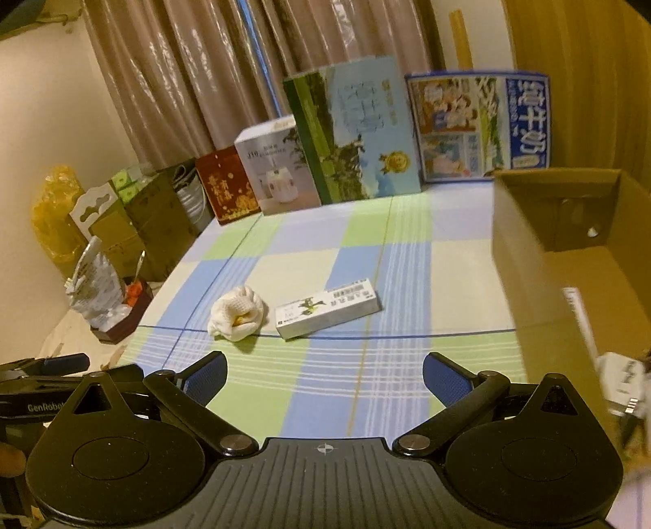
Since the cardboard box near [577, 228] won't move, the white cloth near [236, 315] must go to the right in the image to meet it.
The way the white cloth near [236, 315] must go, vertically in the frame, to land at the cardboard box near [577, 228] is up.
